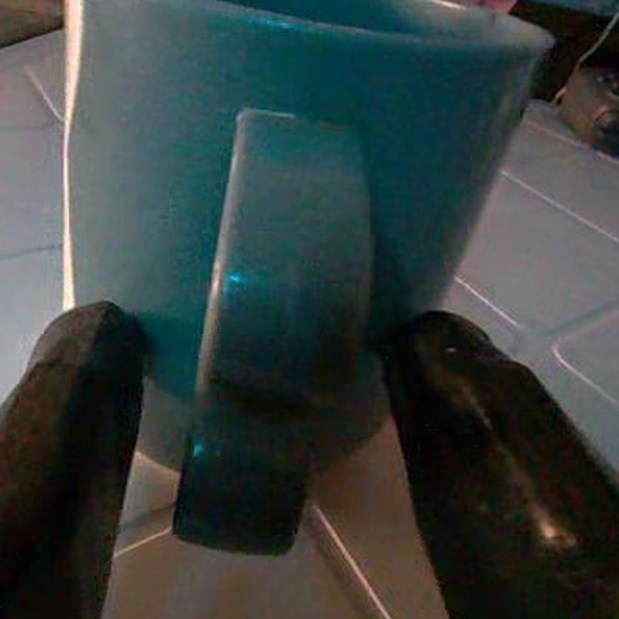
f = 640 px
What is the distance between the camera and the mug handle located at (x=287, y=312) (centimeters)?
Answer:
~6.6 centimeters
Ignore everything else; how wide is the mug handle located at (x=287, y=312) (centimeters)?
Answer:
~1.7 centimeters
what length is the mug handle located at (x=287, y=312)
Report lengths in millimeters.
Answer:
~53 millimeters
